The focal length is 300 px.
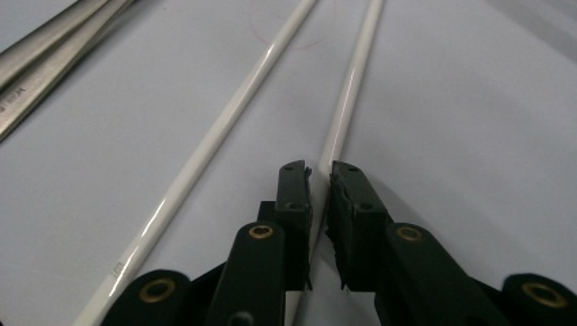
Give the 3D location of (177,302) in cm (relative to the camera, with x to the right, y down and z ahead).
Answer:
(-1.9, 2.4, 5.0)

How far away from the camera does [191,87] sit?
0.412 ft

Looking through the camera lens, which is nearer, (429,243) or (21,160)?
(429,243)

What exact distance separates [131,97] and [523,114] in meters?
0.158

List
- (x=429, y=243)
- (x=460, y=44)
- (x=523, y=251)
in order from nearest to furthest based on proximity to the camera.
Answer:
(x=429, y=243) < (x=523, y=251) < (x=460, y=44)

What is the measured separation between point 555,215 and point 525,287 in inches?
2.88

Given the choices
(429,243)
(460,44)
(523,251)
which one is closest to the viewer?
(429,243)

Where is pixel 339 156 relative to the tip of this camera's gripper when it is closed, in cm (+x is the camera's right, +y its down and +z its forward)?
(1.1, -0.9, 0.1)

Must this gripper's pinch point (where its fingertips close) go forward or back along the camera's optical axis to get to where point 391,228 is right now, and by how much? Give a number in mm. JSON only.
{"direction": "back", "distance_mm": 46}

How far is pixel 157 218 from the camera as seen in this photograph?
0.113m

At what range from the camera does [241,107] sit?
4.79 inches

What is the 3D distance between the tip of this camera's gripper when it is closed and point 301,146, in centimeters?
1.4

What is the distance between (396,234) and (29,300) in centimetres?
13.3

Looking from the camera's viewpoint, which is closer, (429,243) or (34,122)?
(429,243)

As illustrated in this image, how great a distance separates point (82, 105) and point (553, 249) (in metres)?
0.190

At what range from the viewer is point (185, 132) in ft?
0.397

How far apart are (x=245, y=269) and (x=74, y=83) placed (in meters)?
0.129

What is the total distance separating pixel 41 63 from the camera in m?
0.129

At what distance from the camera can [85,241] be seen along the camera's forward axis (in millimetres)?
114

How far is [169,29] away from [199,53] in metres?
0.020

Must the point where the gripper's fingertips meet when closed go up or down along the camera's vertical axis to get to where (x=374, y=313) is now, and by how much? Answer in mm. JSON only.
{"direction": "down", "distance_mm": 42}

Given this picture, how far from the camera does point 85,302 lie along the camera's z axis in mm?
108

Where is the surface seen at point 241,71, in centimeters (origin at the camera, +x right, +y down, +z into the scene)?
(-2.0, -3.9, 12.6)

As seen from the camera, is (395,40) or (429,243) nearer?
(429,243)

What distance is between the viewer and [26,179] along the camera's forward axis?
121 millimetres

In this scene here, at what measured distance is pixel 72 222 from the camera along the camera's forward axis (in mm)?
116

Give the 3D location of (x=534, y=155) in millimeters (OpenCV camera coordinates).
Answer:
(91, -3, 108)
